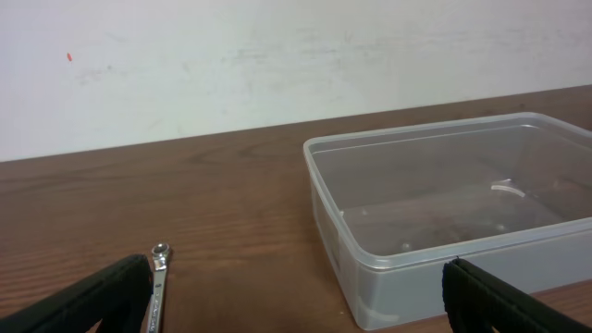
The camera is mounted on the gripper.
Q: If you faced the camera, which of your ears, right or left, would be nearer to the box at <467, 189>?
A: Left
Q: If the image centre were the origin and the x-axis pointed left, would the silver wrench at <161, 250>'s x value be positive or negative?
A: Positive
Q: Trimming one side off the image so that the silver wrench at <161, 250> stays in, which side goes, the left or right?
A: Right
